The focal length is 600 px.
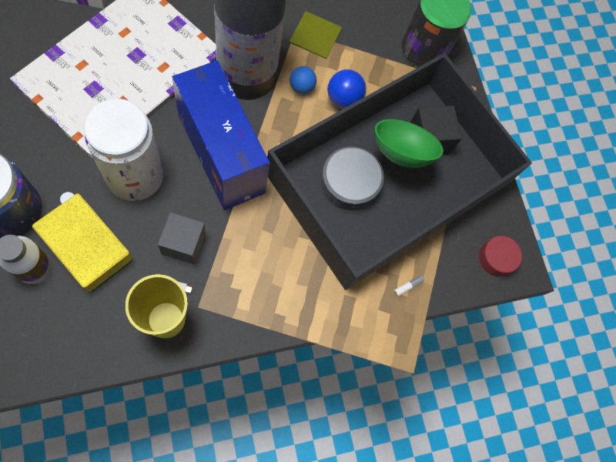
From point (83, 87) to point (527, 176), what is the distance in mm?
1181

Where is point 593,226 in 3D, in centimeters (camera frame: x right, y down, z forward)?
(75.0, -1.1, 158.4)

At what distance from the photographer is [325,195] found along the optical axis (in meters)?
0.844

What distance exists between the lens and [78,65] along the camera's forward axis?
854 mm

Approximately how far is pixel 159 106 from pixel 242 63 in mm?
146

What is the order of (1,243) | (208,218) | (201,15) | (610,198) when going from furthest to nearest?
(610,198), (201,15), (208,218), (1,243)

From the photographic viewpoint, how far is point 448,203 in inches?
34.19

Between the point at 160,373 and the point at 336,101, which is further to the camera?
the point at 336,101

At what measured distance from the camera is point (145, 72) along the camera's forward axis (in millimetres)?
863

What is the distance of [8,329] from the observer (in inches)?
29.42

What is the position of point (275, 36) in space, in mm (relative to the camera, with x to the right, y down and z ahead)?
(-42, -247, 765)

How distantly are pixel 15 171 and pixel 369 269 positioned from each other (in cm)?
44.1

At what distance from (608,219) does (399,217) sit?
0.999 m

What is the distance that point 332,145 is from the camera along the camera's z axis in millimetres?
875

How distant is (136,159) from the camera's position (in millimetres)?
701

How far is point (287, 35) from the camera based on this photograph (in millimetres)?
927

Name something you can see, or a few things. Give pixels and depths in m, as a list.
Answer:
- box [221,135]: 0.745 m
- tile [316,35]: 0.928 m
- battery [409,286]: 0.815 m
- bottle [24,259]: 0.702 m

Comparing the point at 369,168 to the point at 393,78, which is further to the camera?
the point at 393,78
